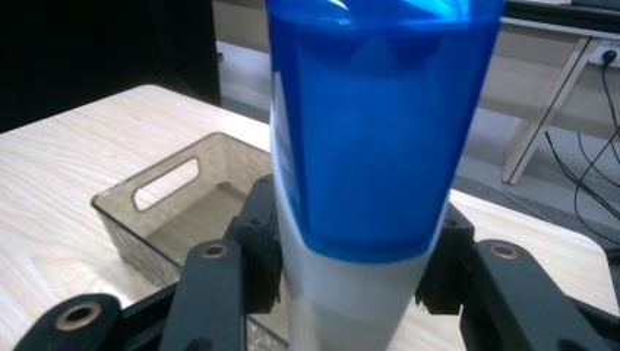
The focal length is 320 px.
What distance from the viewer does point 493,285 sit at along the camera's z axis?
0.06 meters

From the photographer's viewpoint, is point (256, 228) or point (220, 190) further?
point (220, 190)

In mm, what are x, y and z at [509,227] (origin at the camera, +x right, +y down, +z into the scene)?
(247, 64, 390)

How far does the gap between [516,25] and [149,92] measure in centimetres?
137.4

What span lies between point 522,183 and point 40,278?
186.6 centimetres

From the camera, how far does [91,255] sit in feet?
1.06

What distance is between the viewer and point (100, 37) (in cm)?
106.0

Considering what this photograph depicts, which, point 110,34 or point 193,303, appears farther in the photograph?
point 110,34

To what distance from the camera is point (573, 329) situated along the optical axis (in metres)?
0.05

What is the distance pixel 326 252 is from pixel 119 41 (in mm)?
1355

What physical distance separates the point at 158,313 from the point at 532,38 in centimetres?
161.2

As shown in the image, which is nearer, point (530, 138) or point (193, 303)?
point (193, 303)

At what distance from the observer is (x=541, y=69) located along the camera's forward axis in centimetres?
129.2

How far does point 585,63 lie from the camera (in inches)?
47.66

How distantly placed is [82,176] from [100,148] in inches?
2.67

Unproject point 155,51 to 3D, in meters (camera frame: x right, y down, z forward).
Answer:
(-0.621, -0.498, 1.275)

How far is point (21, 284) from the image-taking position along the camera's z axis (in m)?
0.29

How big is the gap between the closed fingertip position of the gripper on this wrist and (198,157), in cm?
28.9

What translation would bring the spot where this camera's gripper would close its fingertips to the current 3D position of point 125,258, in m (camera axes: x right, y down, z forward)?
(-0.188, 0.074, 0.194)

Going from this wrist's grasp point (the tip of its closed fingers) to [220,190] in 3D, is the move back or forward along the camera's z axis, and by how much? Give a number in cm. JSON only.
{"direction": "forward", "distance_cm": 29.8}

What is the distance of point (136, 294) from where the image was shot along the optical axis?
29.1cm

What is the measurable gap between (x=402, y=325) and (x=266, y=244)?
0.26 meters

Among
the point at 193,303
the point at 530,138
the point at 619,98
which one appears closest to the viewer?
the point at 193,303

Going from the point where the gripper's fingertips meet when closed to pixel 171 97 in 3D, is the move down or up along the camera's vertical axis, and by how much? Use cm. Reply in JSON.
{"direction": "up", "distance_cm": 16.0}

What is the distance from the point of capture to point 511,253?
0.07 meters

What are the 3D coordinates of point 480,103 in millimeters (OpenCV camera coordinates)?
(796, -336, 1473)

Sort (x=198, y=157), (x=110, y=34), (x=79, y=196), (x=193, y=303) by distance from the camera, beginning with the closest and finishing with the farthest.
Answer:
(x=193, y=303) < (x=198, y=157) < (x=79, y=196) < (x=110, y=34)
